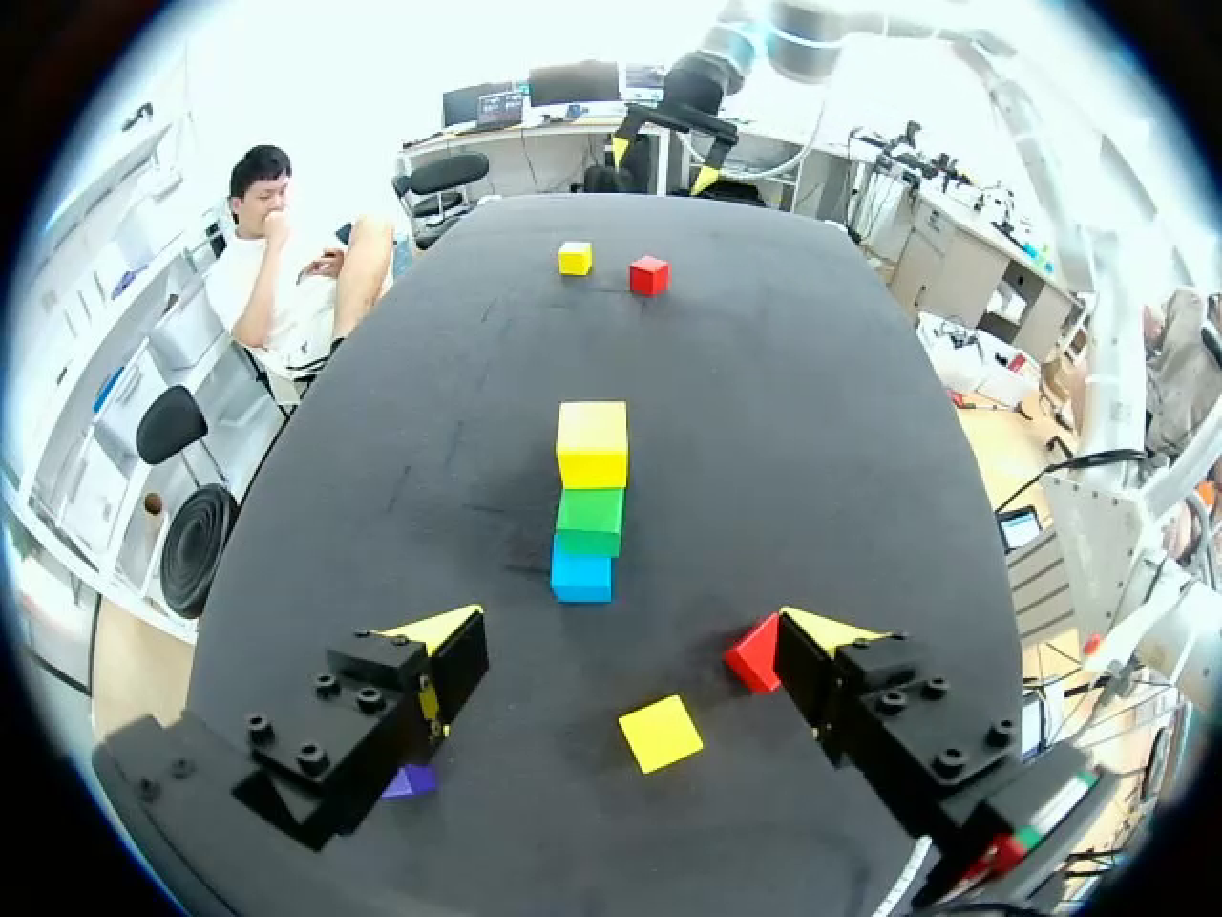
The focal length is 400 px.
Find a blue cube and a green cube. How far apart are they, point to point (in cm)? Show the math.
Blue cube: at (579, 574), depth ≈ 20.0 cm
Green cube: at (592, 514), depth ≈ 18.8 cm
Gap across the image ≈ 3.3 cm
Depth gap = 20.0 - 18.8 = 1.2 cm
Total distance = √(gap across the image² + depth gap²) = √(3.3² + 1.2²) = 3.5 cm
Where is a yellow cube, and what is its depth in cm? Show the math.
Position in the image: (592, 430)
Opposite edges: (591, 402), (591, 488)
Apparent span = 488 - 402 = 86 px
True span ≈ 4.0 cm
Distance from the camera = focal length × true span / apparent span = 400 × 4.0 / 86 = 18.6 cm
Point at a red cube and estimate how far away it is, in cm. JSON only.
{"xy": [646, 272], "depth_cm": 37.7}
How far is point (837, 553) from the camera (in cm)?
23.9
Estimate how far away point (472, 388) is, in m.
0.32
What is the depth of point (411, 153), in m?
1.71
